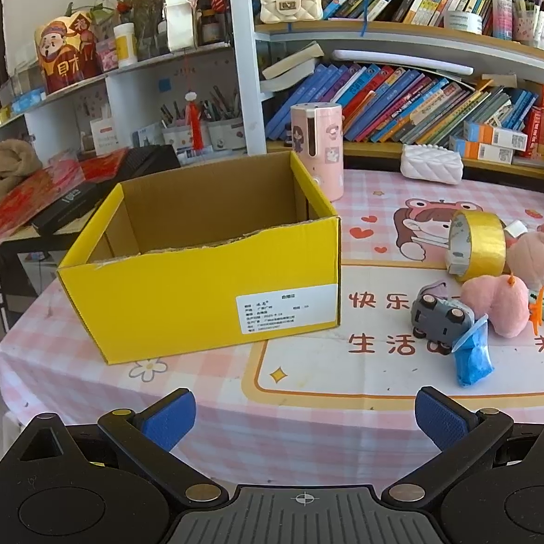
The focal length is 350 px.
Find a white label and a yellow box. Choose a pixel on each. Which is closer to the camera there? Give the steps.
White label: at (277, 310), depth ~ 30.7 cm
Yellow box: at (221, 253), depth ~ 25.8 cm
Comparison: 25.8 < 30.7
Closer to the camera: yellow box
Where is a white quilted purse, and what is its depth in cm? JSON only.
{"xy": [430, 163], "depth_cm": 59.4}
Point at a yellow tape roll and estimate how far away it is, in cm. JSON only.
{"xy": [477, 251], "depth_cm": 33.0}
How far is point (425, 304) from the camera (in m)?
0.30
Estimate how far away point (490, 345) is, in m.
0.30
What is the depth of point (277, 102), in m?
0.71
